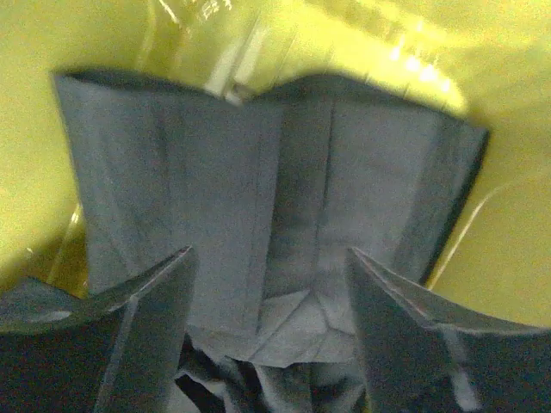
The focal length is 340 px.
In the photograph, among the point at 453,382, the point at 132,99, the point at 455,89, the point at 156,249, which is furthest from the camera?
the point at 455,89

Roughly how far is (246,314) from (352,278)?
7.7cm

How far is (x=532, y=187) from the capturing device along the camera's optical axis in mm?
187

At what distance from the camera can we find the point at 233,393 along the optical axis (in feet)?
0.66

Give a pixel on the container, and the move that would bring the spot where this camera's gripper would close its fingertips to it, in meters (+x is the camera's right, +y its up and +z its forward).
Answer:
(516, 52), offset (0.135, 0.106, 0.032)

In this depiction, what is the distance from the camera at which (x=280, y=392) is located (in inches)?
7.84

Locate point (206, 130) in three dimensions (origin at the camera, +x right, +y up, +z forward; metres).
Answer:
(-0.036, 0.041, 0.169)

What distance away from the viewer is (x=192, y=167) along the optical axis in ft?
0.57

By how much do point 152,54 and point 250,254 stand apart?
0.530ft

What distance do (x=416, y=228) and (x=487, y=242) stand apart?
41 mm

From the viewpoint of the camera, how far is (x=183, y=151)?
0.17 meters

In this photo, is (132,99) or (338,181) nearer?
(132,99)

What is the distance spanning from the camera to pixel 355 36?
0.830ft

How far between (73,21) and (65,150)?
0.07 m

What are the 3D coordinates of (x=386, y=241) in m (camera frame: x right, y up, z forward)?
(0.069, -0.019, 0.211)

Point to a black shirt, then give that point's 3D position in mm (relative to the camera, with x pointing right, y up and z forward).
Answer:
[216, 172], at (-31, 20, 173)

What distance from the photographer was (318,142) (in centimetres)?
20.5

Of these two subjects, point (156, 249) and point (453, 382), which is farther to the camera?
point (156, 249)

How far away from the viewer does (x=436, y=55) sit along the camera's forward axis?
231mm
